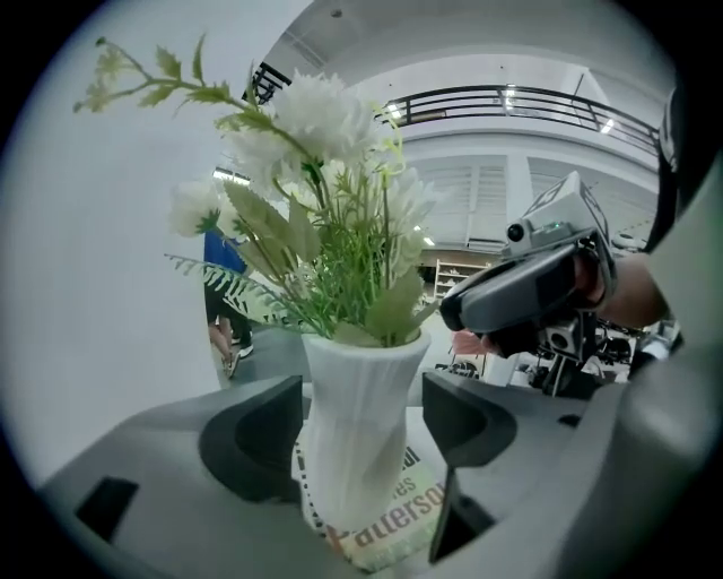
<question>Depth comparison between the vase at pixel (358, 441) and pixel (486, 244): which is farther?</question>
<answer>pixel (486, 244)</answer>
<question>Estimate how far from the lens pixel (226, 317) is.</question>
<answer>58.3 inches</answer>
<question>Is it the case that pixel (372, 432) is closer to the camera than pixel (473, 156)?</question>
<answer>yes</answer>
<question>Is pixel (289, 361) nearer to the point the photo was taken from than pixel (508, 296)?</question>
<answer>no</answer>
